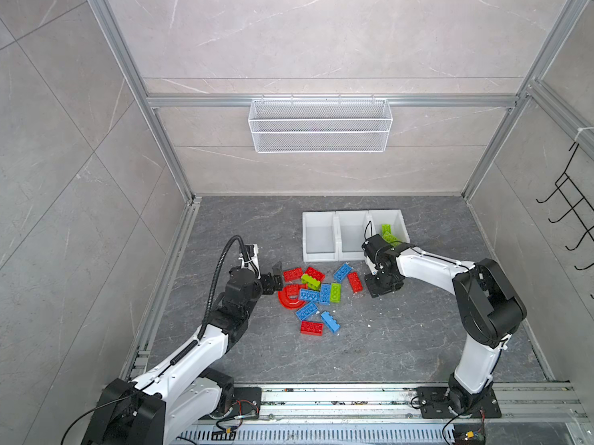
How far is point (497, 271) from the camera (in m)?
0.525
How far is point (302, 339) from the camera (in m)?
0.857
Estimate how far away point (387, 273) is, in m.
0.736
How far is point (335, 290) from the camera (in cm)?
95.1
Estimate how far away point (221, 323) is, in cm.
61.4
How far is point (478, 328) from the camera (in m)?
0.508
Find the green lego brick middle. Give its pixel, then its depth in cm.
(336, 288), 95.9 cm
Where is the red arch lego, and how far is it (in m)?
(289, 297), 0.929 m
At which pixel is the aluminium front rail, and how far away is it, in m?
(522, 404), 0.766 m
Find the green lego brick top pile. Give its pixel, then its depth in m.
(312, 283), 0.946 m
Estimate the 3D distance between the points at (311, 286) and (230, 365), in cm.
32.4
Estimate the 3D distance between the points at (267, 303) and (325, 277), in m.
0.207
